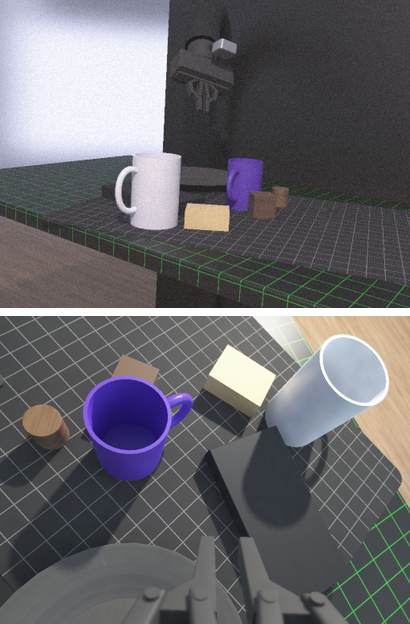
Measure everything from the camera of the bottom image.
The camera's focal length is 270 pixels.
> Does the direction the gripper faces take it within 0.044 m of the box seen at column 277, row 512?
no
> distance gripper fingertips→the block seen at column 239, row 381 (m)? Number only.
0.256
> Is the mug seen at column 131, row 424 right of the gripper or left of it?
left
> How far laterally do the gripper fingers have to travel to be aligned with the cylinder seen at column 45, row 426 (m)?
left by 0.161
> Tell me whether the jaws would still fall short of the box seen at column 277, row 512 once pushed 0.075 m along their axis.
yes
> In image space from the wrist cam, does the gripper go up or down toward the mug seen at column 131, row 424?
up
